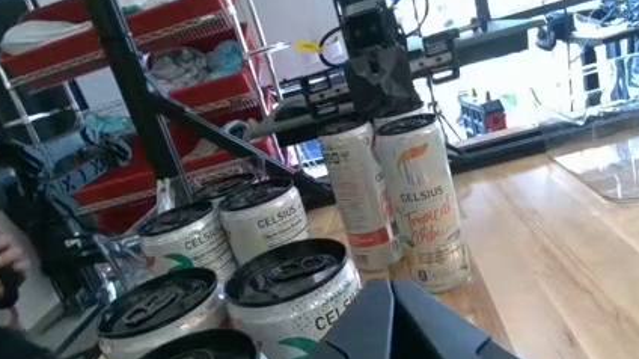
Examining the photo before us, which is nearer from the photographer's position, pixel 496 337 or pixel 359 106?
pixel 496 337

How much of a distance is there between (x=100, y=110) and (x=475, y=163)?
2.404m

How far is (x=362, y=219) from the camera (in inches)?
19.75

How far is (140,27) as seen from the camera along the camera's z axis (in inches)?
103.24

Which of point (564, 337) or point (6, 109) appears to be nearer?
point (564, 337)

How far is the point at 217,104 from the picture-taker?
2.813 m

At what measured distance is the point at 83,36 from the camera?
2474 mm

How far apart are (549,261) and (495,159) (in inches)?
12.73

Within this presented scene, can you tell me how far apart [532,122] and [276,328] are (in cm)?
72.4

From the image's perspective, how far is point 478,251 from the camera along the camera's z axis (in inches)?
19.02

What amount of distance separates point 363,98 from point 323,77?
0.253 feet

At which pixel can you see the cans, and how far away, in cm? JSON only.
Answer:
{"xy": [287, 282], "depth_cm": 19.7}

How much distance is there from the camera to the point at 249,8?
3011 mm

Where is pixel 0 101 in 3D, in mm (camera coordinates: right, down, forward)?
(-1495, -360, 2408)

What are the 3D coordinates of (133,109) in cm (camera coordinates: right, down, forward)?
(-27.3, -10.2, 74.6)

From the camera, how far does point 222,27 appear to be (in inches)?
106.61

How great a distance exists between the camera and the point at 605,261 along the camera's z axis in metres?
0.402

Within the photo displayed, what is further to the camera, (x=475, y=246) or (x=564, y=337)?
(x=475, y=246)
